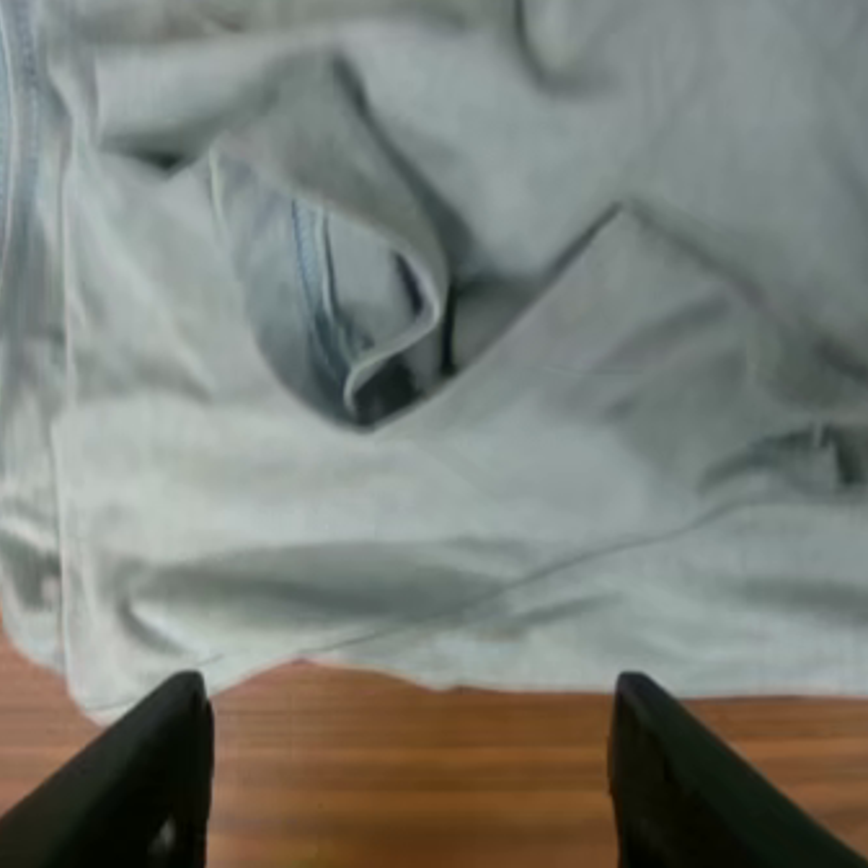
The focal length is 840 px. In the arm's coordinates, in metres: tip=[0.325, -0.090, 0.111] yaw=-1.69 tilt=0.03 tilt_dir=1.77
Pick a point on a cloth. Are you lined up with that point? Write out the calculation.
Cloth: at (561, 316)
Spot straight below the gripper: (427, 331)
Offset right in the image ≈ 0.032 m
Offset up in the image ≈ 0.005 m
Image right, in the arm's axes = (cos(yaw), sin(yaw)) = (cos(-1.69), sin(-1.69)) = (-0.119, -0.993)
Image up, in the arm's axes = (-sin(yaw), cos(yaw)) = (0.993, -0.119)
Move = offset right × image right + offset up × image up = 0.032 × (-0.119, -0.993) + 0.005 × (0.993, -0.119) = (0.001, -0.032) m
Target = tip + move = (0.325, -0.090) + (0.001, -0.032) = (0.326, -0.122) m
Length of the move = √(0.001² + (-0.032)²) = 0.032 m
Lined up (within 0.02 m)? 0.032 ≥ 0.02, so no
